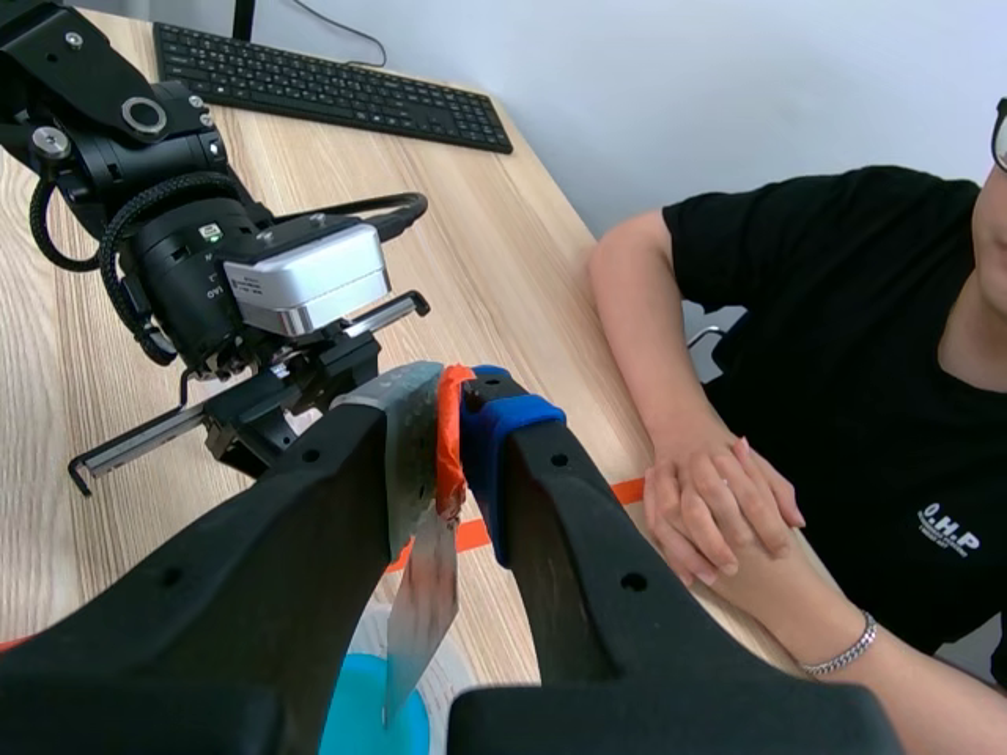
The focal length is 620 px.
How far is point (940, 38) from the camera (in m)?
0.673
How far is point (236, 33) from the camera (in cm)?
76.1
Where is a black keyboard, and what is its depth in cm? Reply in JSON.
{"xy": [239, 74], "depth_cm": 65.9}
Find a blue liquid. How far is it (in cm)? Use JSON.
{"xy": [354, 727], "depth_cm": 31.4}
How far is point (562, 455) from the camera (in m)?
0.094
